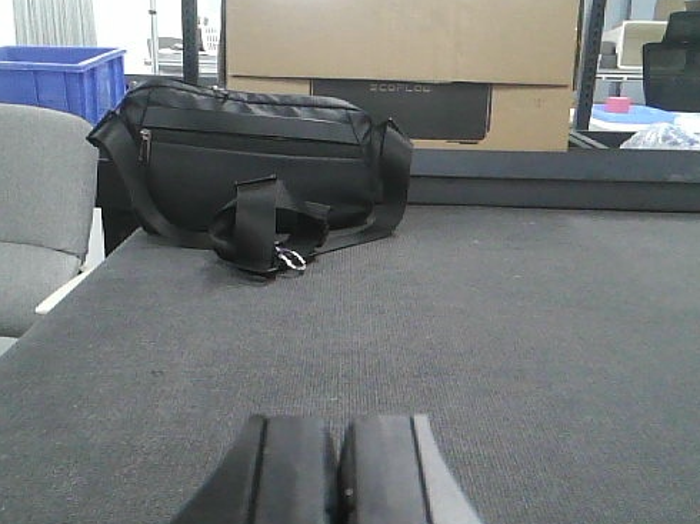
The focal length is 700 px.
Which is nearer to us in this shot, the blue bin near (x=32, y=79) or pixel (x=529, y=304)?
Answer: pixel (x=529, y=304)
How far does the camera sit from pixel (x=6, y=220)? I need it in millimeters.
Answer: 1163 mm
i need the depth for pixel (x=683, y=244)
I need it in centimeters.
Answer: 80.6 cm
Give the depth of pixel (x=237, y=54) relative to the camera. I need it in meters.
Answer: 0.907 m
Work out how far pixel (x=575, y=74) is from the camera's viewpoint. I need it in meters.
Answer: 0.938 m
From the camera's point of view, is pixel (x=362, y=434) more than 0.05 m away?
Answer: yes
